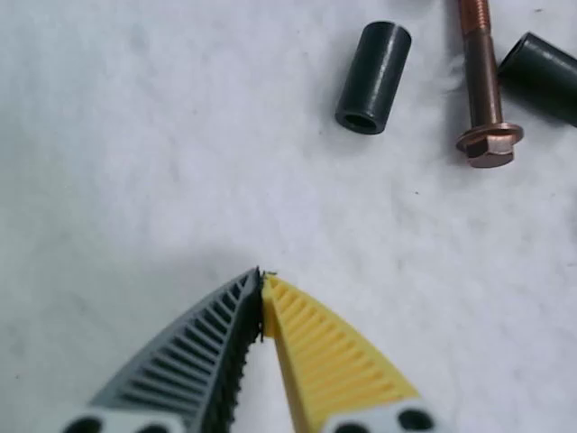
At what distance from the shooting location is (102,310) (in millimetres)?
142

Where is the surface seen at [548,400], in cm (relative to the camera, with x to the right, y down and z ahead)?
(8.5, 6.0, 13.3)

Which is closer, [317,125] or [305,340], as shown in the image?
[305,340]

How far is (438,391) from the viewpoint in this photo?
0.14 m

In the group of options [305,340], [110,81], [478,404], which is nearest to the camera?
[305,340]

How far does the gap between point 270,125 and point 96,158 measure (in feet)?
0.21

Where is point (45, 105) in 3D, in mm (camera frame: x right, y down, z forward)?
(-92, -42, 154)

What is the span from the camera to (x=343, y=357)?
9.4 centimetres

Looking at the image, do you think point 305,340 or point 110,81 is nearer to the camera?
point 305,340

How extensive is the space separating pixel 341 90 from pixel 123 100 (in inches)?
3.20

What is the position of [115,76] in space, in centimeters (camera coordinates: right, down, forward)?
(-6.6, -5.3, 15.4)

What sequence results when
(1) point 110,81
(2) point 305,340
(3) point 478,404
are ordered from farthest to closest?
(1) point 110,81 → (3) point 478,404 → (2) point 305,340

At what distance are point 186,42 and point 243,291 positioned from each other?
0.327ft

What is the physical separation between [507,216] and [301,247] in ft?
0.24

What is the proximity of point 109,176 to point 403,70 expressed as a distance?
0.12m

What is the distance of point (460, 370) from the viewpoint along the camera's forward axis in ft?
0.45

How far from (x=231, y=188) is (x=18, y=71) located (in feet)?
0.31

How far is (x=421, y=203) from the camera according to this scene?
144 millimetres

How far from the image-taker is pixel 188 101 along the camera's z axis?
0.15m

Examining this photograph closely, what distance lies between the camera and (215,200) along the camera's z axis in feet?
0.48

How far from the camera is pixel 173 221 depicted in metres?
0.15

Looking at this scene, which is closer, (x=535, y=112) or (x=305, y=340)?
(x=305, y=340)

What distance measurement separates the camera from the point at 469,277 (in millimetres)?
140
